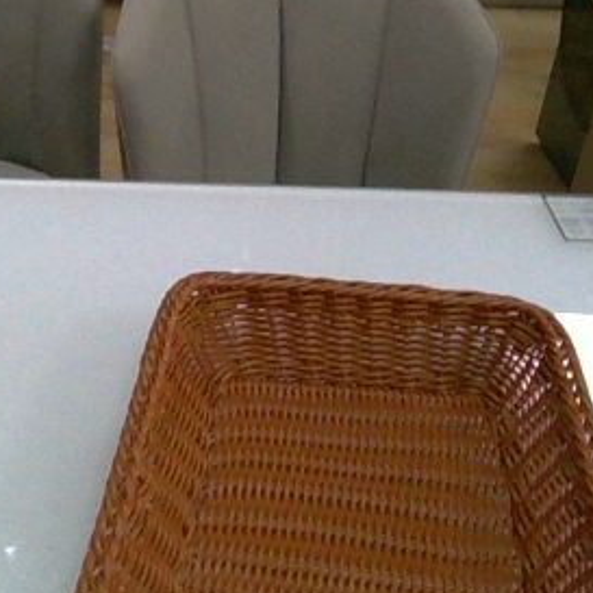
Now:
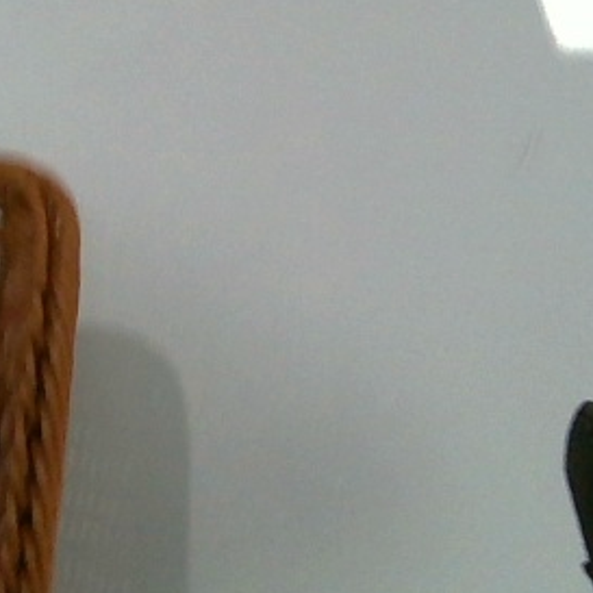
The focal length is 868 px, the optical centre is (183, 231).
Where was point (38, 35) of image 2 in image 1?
[165, 260]
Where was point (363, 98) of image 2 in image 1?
hidden
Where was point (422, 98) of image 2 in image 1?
hidden
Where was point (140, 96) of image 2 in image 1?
hidden
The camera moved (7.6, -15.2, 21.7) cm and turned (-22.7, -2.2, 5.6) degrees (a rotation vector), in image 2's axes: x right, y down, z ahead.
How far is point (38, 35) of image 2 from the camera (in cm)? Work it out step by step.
In image 1: (165, 260)
Lens distortion: small
With the camera's turn undone = (165, 260) rotated by (22.7, 2.2, -5.6) degrees = (184, -98)
Parallax in x = 184 - 38 = 146 px
Pixels from centre = 184 - 183 = 1 px
Depth = (focal length * move right - pixels from centre * move ahead) / parallax = (868 * 7.6 - 1 * 21.7) / 146 = (6596.8 - 21.7) / 146 = 6575.1 / 146 = 45.0 cm
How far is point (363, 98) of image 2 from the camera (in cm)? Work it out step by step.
In image 1: hidden, so can't triangulate
Depth ~ 40.9 cm
